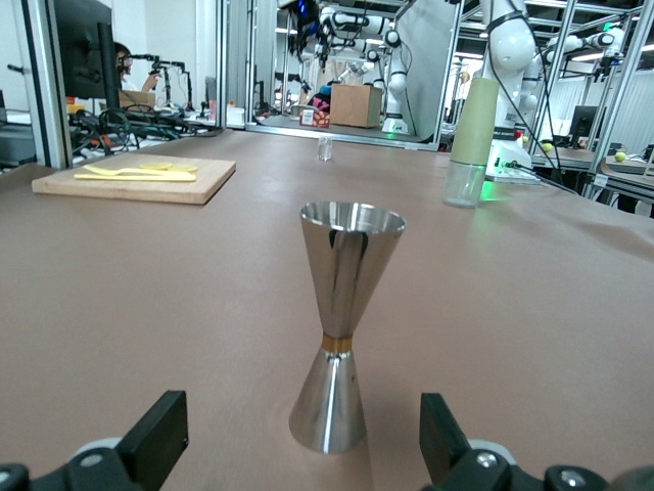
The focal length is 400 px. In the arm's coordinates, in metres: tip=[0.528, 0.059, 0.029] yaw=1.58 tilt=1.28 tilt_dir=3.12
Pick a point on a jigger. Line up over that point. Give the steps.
Jigger: pixel (351, 237)
Spot straight below the gripper: (300, 474)
Gap right in the image: about 0.013 m
Gap up in the image: about 0.016 m
Image right, in the arm's axes = (cos(yaw), sin(yaw)) = (cos(1.58), sin(1.58)) = (-0.009, 1.000)
Image up, in the arm's axes = (-sin(yaw), cos(yaw)) = (-1.000, -0.009)
Move = gap right * image right + gap up * image up = 0.013 * (-0.009, 1.000) + 0.016 * (-1.000, -0.009) = (-0.016, 0.013) m
New position = tip + move = (0.528, 0.059) + (-0.016, 0.013) = (0.512, 0.072) m
Length of the move = sqrt((-0.016)^2 + 0.013^2) = 0.021 m
Lined up before the move (within 0.02 m)? 0.021 >= 0.02, so no
